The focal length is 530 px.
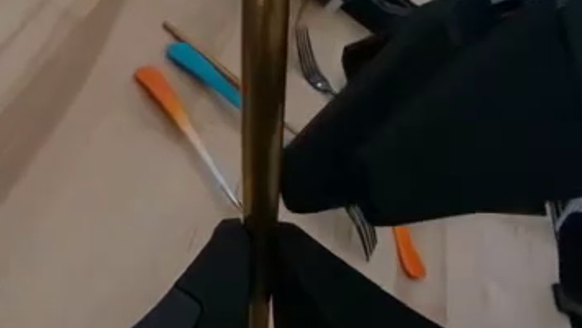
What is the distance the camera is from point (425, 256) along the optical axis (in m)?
0.422

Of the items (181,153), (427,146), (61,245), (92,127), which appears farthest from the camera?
(181,153)

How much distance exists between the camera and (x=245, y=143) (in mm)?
95

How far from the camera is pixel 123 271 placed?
26.3 cm

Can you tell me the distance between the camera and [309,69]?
446mm

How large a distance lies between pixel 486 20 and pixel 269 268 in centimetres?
8.1

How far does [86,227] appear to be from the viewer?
26.1 centimetres

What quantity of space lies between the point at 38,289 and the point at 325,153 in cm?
18.6

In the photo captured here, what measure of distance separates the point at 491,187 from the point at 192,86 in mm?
295

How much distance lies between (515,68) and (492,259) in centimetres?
42.2

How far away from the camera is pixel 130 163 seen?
0.296 m

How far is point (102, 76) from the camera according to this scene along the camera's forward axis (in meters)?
0.315

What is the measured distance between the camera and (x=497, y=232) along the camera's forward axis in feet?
1.655

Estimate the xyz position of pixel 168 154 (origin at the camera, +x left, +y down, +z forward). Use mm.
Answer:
(75, -6, 317)

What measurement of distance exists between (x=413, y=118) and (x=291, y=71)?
13.99 inches

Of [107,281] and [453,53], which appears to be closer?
[453,53]

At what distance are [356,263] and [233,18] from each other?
0.696 feet

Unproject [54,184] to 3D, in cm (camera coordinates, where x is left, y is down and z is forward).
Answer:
(12.2, 1.1, 26.2)

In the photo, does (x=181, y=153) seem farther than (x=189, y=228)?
Yes

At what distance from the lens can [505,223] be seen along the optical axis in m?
0.520

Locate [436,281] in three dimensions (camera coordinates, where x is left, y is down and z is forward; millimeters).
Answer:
(-107, 87, 415)

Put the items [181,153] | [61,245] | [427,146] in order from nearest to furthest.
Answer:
[427,146], [61,245], [181,153]

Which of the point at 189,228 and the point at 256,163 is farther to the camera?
the point at 189,228
